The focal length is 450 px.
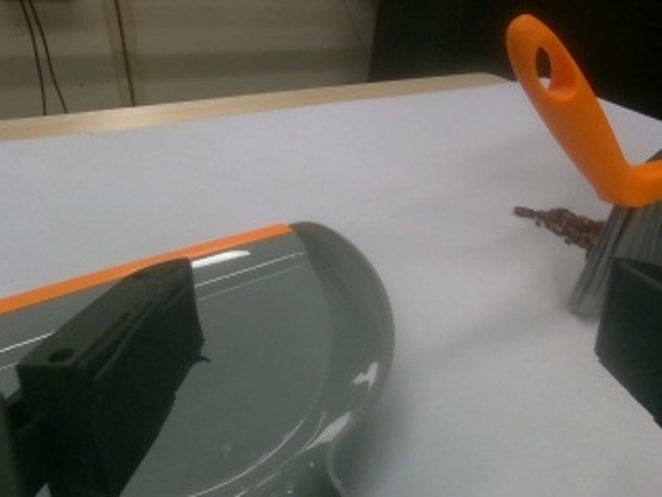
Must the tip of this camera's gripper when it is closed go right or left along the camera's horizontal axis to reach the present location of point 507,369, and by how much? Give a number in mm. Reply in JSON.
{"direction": "right", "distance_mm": 66}

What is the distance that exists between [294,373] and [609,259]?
175 mm

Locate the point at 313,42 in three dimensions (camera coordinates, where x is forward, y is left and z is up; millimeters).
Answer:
(1565, 59, 717)

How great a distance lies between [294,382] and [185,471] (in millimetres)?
52

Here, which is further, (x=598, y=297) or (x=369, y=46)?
(x=369, y=46)

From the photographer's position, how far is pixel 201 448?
0.159 m

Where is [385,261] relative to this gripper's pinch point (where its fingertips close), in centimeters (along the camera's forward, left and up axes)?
(14.3, -1.7, 0.0)

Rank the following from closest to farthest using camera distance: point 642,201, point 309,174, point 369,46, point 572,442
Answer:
point 572,442, point 642,201, point 309,174, point 369,46

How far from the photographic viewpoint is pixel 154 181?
0.997ft

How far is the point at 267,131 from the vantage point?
385 millimetres

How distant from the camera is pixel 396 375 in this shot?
0.193 m

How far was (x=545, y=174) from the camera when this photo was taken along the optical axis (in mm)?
373

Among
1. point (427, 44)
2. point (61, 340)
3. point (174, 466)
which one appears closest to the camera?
point (61, 340)

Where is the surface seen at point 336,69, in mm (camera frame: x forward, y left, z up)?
(1663, -21, 663)

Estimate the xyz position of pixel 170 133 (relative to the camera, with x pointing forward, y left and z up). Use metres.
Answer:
(0.363, 0.127, 0.092)

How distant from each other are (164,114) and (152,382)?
1.357ft

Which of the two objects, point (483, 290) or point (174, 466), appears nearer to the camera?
point (174, 466)

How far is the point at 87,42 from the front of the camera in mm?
1220

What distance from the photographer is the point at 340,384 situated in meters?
0.187

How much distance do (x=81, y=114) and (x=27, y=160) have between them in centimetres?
13.2

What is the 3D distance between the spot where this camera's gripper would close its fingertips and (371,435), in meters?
0.085

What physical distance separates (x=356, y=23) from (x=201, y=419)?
1698mm

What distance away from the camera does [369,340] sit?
0.681 ft

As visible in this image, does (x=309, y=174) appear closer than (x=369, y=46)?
Yes

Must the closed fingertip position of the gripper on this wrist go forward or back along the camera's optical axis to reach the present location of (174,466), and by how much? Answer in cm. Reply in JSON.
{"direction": "forward", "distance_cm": 4.0}

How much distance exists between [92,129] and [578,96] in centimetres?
37.8

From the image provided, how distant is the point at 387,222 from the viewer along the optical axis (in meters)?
0.290
